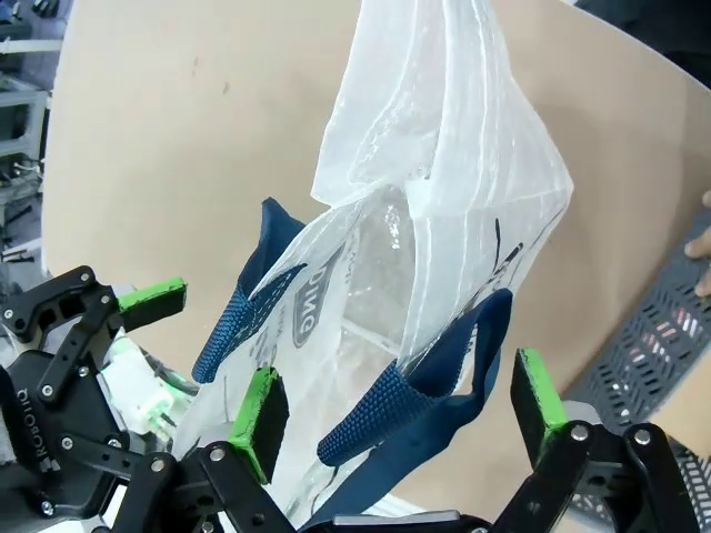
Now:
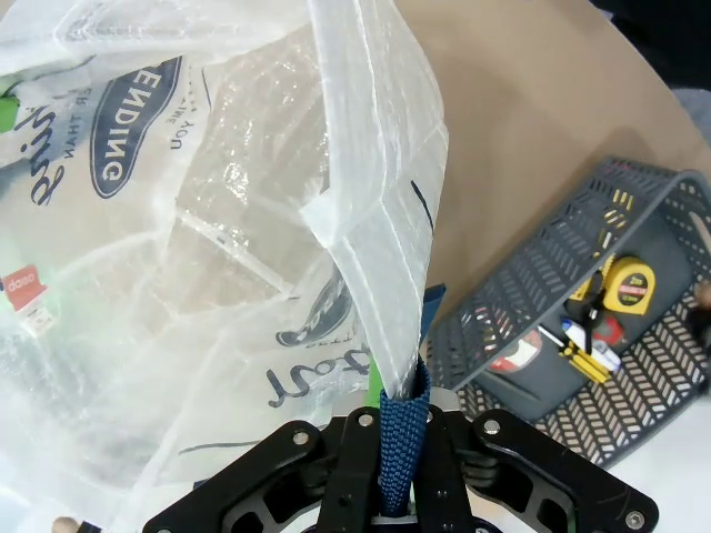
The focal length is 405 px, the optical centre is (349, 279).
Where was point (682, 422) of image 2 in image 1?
out of view
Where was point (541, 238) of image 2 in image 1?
[649, 322]
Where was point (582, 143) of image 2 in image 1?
[673, 213]
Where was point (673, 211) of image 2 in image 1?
out of view
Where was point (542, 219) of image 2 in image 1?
[647, 299]
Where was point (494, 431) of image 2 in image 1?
on the gripper
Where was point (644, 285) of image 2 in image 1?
out of view
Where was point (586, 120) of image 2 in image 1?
[672, 188]
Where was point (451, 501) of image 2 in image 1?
on the gripper
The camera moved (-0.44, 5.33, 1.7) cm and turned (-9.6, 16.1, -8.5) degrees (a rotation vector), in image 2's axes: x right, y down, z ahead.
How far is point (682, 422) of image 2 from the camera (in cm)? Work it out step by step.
Same point in image 1: out of view, so can't triangulate
Estimated depth ≈ 41.1 cm
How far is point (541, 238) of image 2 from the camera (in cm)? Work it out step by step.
Same point in image 1: (649, 322)
Lens distortion: too large to triangulate
Estimated depth ≈ 34.0 cm
